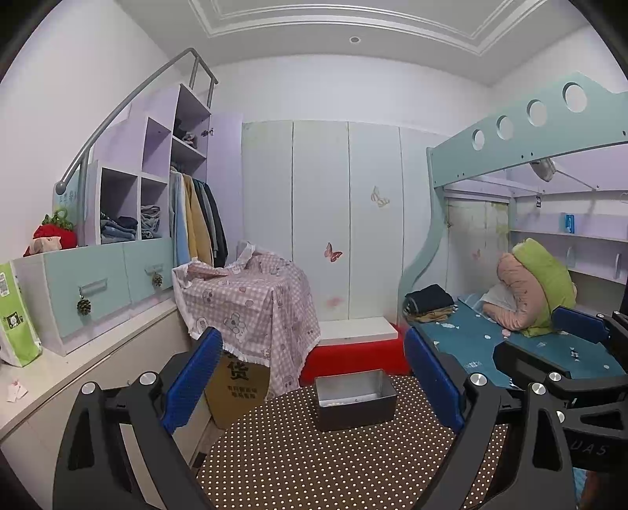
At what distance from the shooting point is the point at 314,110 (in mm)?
1563

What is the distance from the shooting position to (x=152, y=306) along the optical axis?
0.884 metres

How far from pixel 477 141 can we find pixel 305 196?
119.8 centimetres

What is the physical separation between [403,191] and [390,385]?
5.094 ft

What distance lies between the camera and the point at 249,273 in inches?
52.77

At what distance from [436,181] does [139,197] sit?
5.990ft

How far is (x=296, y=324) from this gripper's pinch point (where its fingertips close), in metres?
1.091

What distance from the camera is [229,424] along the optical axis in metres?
1.060

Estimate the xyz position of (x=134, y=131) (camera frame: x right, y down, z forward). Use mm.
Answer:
(-812, -590, 739)

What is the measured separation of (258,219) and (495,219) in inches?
78.17

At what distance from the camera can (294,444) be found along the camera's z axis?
33.5cm

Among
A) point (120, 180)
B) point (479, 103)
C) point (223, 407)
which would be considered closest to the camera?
point (120, 180)

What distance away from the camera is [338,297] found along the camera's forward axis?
1753 millimetres

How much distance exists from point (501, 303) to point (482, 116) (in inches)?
68.28

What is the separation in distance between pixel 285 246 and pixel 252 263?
0.886 ft

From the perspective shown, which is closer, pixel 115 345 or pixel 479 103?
pixel 115 345

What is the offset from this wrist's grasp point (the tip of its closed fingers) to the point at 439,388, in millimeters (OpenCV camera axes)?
(48, 14, -55)

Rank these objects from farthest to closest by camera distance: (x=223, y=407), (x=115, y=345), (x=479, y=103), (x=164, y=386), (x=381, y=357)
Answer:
(x=479, y=103)
(x=381, y=357)
(x=223, y=407)
(x=115, y=345)
(x=164, y=386)

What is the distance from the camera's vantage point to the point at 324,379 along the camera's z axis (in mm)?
451

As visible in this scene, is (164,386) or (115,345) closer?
(164,386)

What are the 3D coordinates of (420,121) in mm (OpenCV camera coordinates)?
(857, -1153, 1590)

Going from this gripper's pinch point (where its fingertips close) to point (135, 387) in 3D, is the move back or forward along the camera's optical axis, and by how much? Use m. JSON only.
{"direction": "back", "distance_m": 0.069}

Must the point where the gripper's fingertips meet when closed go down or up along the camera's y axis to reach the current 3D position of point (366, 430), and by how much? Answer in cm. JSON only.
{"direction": "down", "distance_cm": 27.2}

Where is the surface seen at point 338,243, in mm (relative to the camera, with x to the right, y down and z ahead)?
(160, -140, 1699)

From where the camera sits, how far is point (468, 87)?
60.63 inches

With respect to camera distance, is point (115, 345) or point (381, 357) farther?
point (381, 357)

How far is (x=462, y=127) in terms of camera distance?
62.96 inches
